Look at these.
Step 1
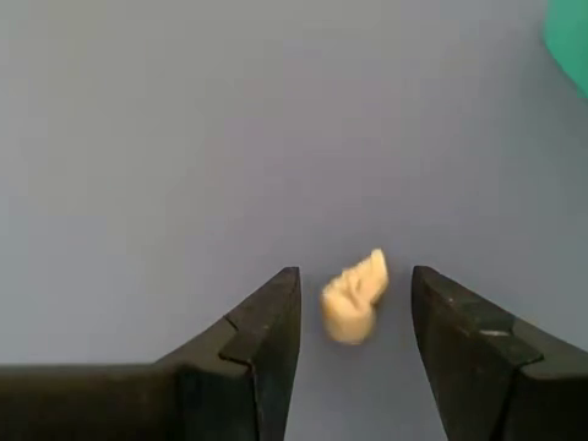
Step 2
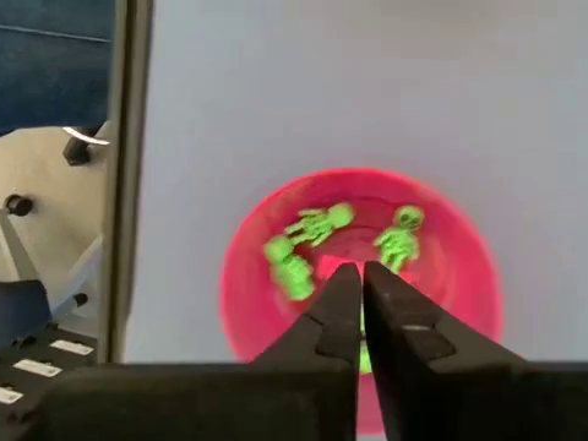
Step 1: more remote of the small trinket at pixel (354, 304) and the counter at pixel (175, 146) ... the counter
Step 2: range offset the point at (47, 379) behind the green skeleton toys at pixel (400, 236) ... 22.1 centimetres
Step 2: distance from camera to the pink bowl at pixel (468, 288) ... 17.7 centimetres
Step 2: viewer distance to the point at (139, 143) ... 22.6 centimetres
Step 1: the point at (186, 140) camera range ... 13.1 centimetres
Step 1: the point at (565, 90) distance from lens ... 11.6 centimetres
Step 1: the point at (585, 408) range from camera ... 4.2 centimetres
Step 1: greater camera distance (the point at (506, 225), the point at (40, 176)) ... the point at (40, 176)
